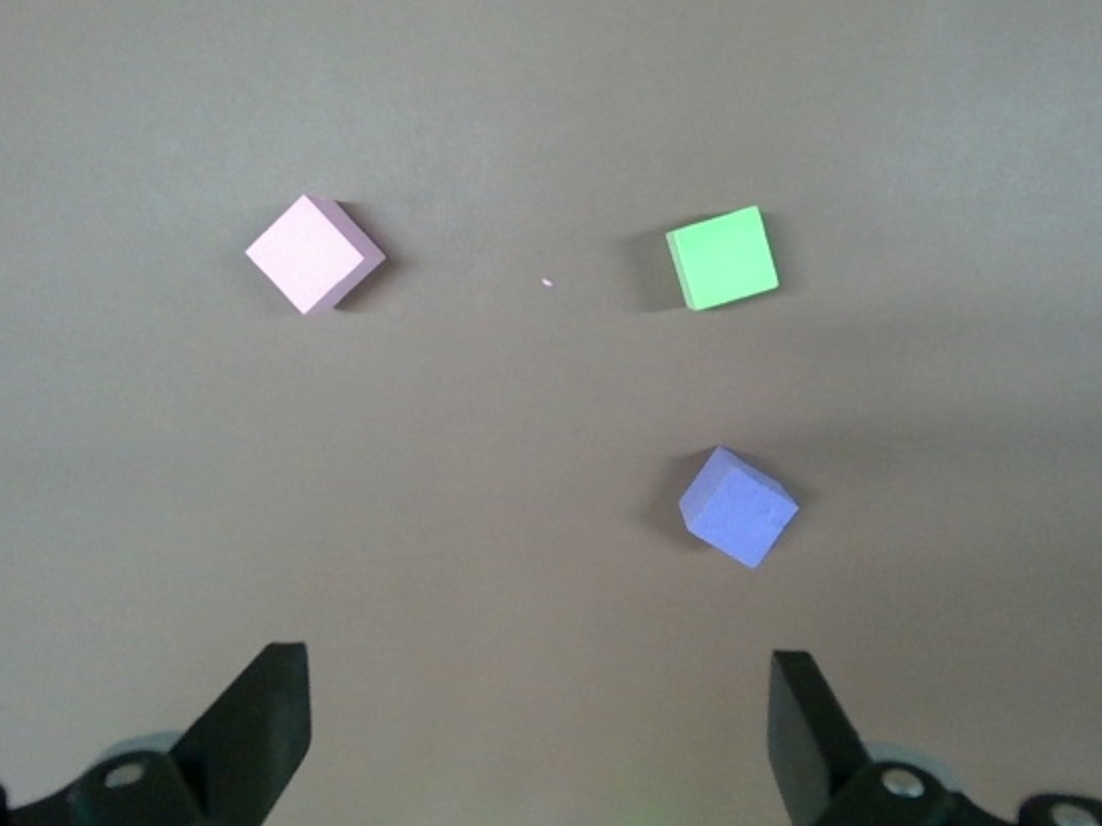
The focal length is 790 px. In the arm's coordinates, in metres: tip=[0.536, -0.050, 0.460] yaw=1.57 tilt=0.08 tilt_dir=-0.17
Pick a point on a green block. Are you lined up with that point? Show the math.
Green block: pixel (725, 265)
Going straight down, the gripper lands at: (584, 376)
Gap right in the image ≈ 0.102 m
Gap up in the image ≈ 0.085 m
Image right, in the arm's axes = (cos(yaw), sin(yaw)) = (cos(1.57), sin(1.57)) = (0.001, 1.000)
Image up, in the arm's axes = (-sin(yaw), cos(yaw)) = (-1.000, 0.001)
Move = gap right · image right + gap up · image up = 0.102 · (0.001, 1.000) + 0.085 · (-1.000, 0.001) = (-0.085, 0.102) m
New position = tip + move = (0.536, -0.050) + (-0.085, 0.102) = (0.451, 0.052) m
Length of the move = √((-0.085)² + 0.102²) = 0.133 m
Lined up (within 0.02 m)? 0.133 ≥ 0.02, so no
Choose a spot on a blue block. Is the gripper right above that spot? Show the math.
Blue block: pixel (737, 507)
Going straight down, the gripper lands at: (584, 376)
Gap right in the image ≈ 0.113 m
Gap up in the image ≈ -0.092 m
Image right, in the arm's axes = (cos(yaw), sin(yaw)) = (cos(1.57), sin(1.57)) = (0.001, 1.000)
Image up, in the arm's axes = (-sin(yaw), cos(yaw)) = (-1.000, 0.001)
Move = gap right · image right + gap up · image up = 0.113 · (0.001, 1.000) + (-0.092) · (-1.000, 0.001) = (0.092, 0.113) m
New position = tip + move = (0.536, -0.050) + (0.092, 0.113) = (0.628, 0.063) m
Length of the move = √(0.092² + 0.113²) = 0.146 m
Lined up (within 0.02 m)? 0.146 ≥ 0.02, so no
